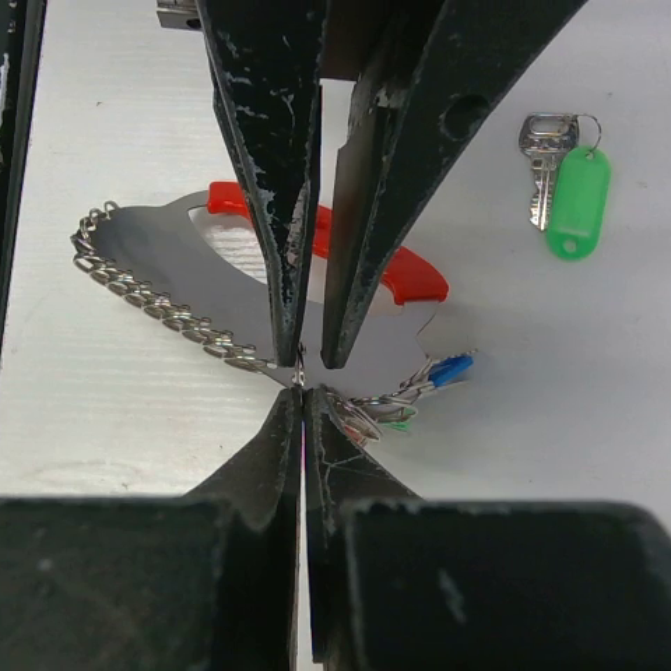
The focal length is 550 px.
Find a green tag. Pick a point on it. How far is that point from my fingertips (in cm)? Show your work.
Where the fingertips would meet: at (305, 399), depth ≈ 14.9 cm
Green tag: at (583, 178), depth ≈ 22.8 cm
Forward = object depth - fingertip depth = 22.8 - 14.9 = 7.9 cm
Right of the fingertips ≈ 11.6 cm
Down from the fingertips ≈ -8.4 cm
Distance = √(forward² + right² + down²) = √(7.9² + 11.6² + (-8.4)²) = 16.4 cm
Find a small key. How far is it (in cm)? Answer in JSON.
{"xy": [550, 136], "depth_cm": 23.6}
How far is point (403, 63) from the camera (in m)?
0.09
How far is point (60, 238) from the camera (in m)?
0.25
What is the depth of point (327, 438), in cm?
10.5
